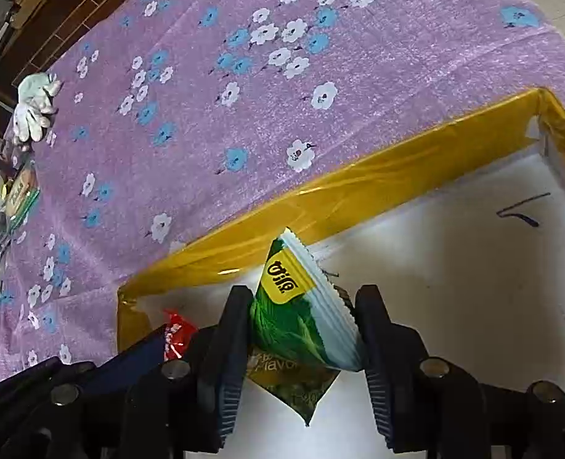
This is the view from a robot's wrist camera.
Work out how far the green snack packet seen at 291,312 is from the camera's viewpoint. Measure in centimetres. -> 11.1 cm
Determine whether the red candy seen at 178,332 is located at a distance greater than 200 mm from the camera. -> no
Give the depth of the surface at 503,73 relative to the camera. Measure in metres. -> 0.155 m
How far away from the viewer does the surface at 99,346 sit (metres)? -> 0.266 m
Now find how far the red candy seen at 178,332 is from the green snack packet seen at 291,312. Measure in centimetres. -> 7.0 cm
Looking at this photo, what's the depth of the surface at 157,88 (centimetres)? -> 33.9 cm
